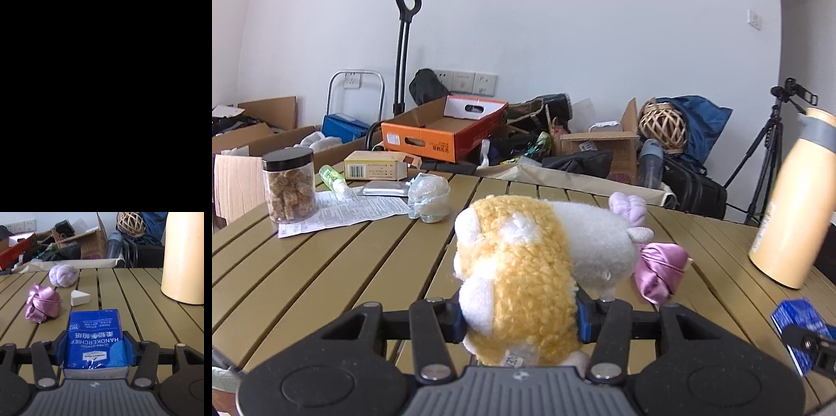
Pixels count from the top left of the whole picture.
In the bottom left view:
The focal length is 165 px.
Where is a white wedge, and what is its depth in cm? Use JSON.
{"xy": [80, 298], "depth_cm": 35.5}
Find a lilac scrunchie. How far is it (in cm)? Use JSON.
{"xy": [63, 275], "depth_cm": 42.1}
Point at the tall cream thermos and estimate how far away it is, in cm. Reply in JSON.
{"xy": [192, 247], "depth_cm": 28.6}
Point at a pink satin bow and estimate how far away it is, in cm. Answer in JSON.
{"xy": [42, 306], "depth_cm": 28.8}
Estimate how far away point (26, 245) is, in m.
0.809
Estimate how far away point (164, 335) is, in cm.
24.6
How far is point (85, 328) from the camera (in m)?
0.131
